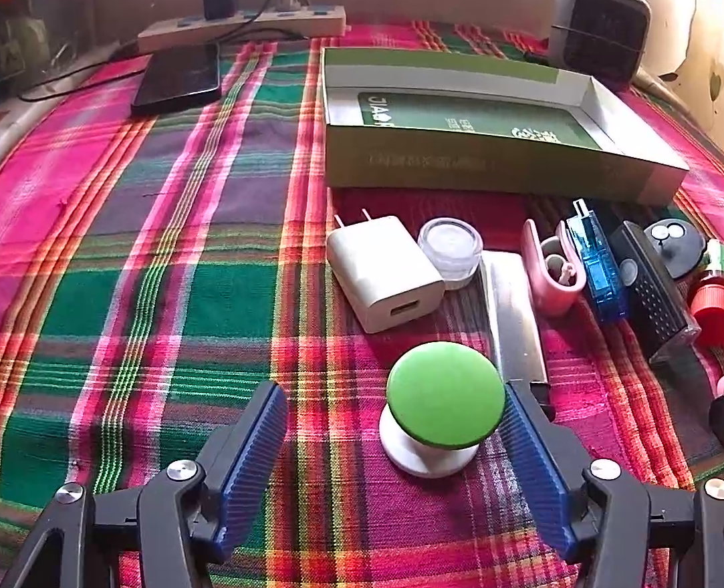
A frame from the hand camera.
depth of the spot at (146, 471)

11.5 centimeters.

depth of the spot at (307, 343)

15.2 centimeters.

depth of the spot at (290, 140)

24.3 centimeters.

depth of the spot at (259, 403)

10.4 centimeters.

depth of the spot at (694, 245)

16.2 centimeters.

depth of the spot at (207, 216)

19.4 centimeters.

